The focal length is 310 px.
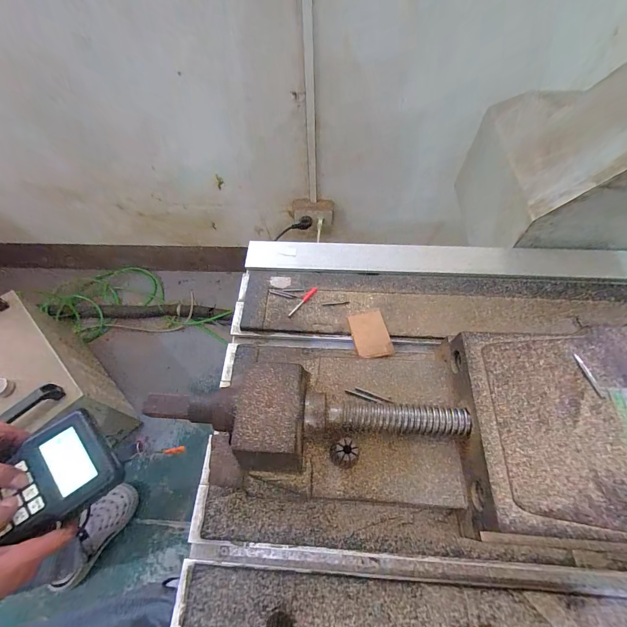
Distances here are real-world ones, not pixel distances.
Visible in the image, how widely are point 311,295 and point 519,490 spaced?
0.860ft

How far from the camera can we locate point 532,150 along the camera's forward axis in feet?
1.414

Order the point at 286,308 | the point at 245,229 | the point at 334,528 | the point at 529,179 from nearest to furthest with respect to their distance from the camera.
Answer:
the point at 334,528 → the point at 286,308 → the point at 529,179 → the point at 245,229

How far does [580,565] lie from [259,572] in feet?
0.841

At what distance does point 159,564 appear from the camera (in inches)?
32.64

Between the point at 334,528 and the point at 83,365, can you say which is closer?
the point at 334,528

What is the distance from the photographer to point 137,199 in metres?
1.072

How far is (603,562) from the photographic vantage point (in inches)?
9.60

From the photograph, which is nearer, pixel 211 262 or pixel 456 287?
pixel 456 287

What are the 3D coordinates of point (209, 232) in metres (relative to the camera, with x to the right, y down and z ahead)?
(-0.393, -0.301, 1.188)

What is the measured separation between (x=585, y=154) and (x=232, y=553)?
557 millimetres

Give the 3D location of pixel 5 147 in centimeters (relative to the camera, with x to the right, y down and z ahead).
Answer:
(-94.3, -50.4, 96.4)

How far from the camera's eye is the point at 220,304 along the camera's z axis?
4.407 feet

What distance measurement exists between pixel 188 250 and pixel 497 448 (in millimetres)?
1301

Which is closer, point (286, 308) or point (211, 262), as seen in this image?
point (286, 308)

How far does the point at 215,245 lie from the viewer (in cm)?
124.8

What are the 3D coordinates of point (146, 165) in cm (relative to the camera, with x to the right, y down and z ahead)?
(-51.9, -45.5, 98.7)

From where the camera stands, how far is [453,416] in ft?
0.716

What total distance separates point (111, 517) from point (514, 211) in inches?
45.84

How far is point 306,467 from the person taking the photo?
0.736 feet

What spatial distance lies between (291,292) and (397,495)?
9.47 inches

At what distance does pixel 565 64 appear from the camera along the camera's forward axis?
0.724 meters

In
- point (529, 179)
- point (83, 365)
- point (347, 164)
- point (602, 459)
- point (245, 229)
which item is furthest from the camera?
point (245, 229)
